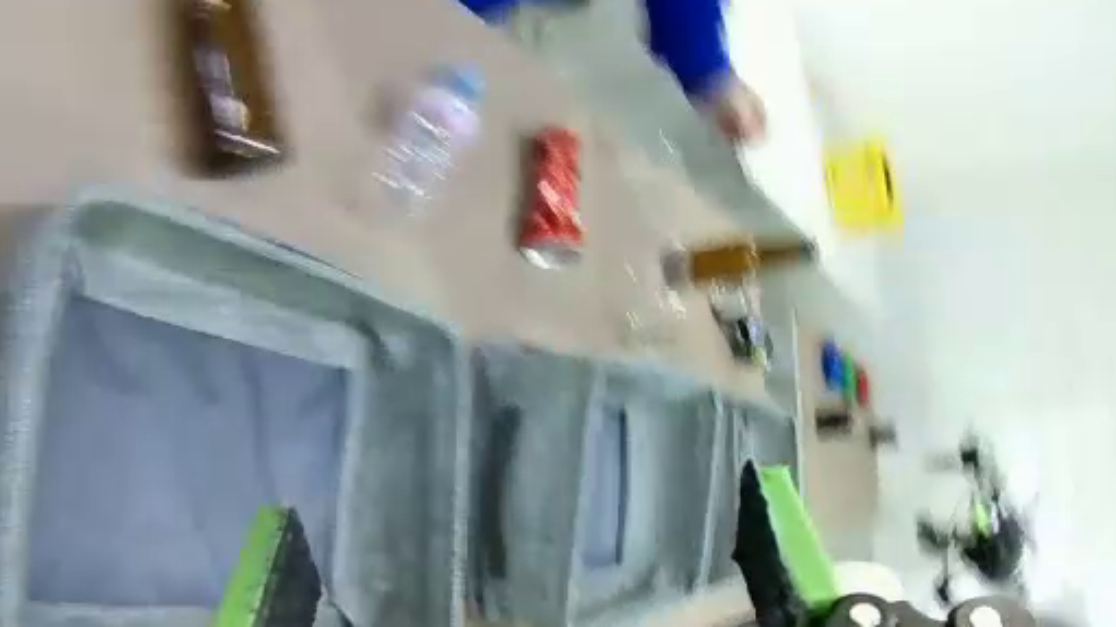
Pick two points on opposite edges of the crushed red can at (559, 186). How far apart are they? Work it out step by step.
Real span ≈ 13.1 cm
Edges: (547, 268), (568, 130)
Span in pixels = √((568 - 547)² + (268 - 130)²) = 140 px
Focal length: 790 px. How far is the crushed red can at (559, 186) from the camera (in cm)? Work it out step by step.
Distance = focal length · real span / span in pixels = 790 · 13.1 / 140 = 73.9 cm
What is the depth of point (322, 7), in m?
0.557
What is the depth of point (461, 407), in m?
0.501
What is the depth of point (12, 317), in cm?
29.7
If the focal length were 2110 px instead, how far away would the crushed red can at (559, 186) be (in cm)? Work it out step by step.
Distance = focal length · real span / span in pixels = 2110 · 13.1 / 140 = 197.4 cm
